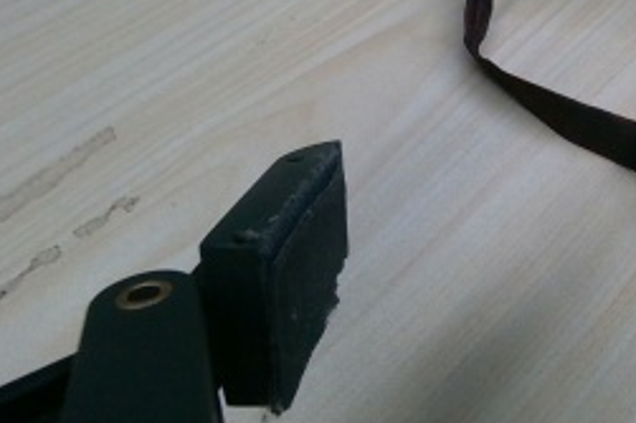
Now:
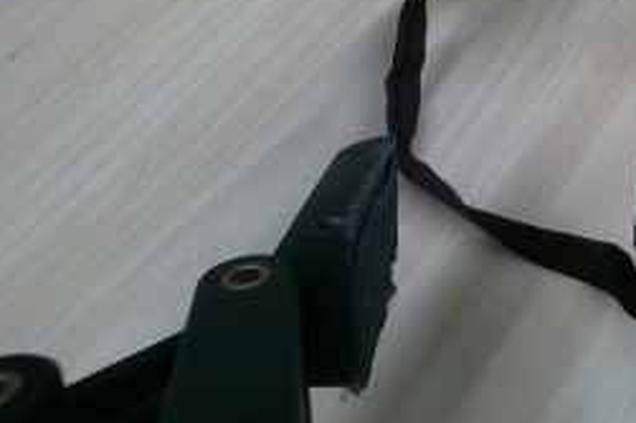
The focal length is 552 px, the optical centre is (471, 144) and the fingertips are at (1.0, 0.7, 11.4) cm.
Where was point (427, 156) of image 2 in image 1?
[493, 56]
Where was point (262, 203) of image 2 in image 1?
[352, 76]
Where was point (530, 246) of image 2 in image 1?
[568, 127]
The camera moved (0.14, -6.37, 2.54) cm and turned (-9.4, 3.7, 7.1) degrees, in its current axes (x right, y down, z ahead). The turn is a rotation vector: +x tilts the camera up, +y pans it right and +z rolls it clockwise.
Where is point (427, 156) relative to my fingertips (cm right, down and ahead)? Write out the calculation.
Match in image 1: (493, 56)
Lens distortion: small
Without the rotation = (493, 56) rotated by (9.4, -3.7, -7.1) degrees = (440, -40)
Parallax in y = -40 - 156 = -196 px
Pixels from centre = -40 - 144 = -184 px
Depth = (focal length * move down - pixels from centre * move ahead) / parallax = (552 * (-6.37) - (-184) * 2.54) / (-196) = (-3516.24 - (-467.36)) / (-196) = -3048.88 / (-196) = 15.6 cm
Right of the camera = (x - centre x) * depth / focal length = (427 - 471) * 15.6 / 552 = -1.2 cm
Down from the camera = (y - centre y) * depth / focal length = (156 - 144) * 15.6 / 552 = 0.3 cm
From the fingertips = (right, down, depth) - fingertips = (-1.2, 0.3, 15.6) - (1.0, 0.7, 11.4) = (-2.2, -0.4, 4.2) cm
Between the fingers? no
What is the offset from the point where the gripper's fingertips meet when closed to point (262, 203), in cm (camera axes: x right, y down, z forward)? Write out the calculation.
Match in image 1: (352, 76)
Lens distortion: small
Without the rotation = (352, 76) rotated by (9.4, -3.7, -7.1) degrees = (296, -2)
Parallax in y = -2 - 203 = -205 px
Pixels from centre = -2 - 144 = -146 px
Depth = (focal length * move down - pixels from centre * move ahead) / parallax = (552 * (-6.37) - (-146) * 2.54) / (-205) = (-3516.24 - (-370.84)) / (-205) = -3145.4 / (-205) = 15.3 cm
Right of the camera = (x - centre x) * depth / focal length = (262 - 471) * 15.3 / 552 = -5.8 cm
Down from the camera = (y - centre y) * depth / focal length = (203 - 144) * 15.3 / 552 = 1.6 cm
From the fingertips = (right, down, depth) - fingertips = (-5.8, 1.6, 15.3) - (1.0, 0.7, 11.4) = (-6.8, 0.9, 3.9) cm
Between the fingers? no
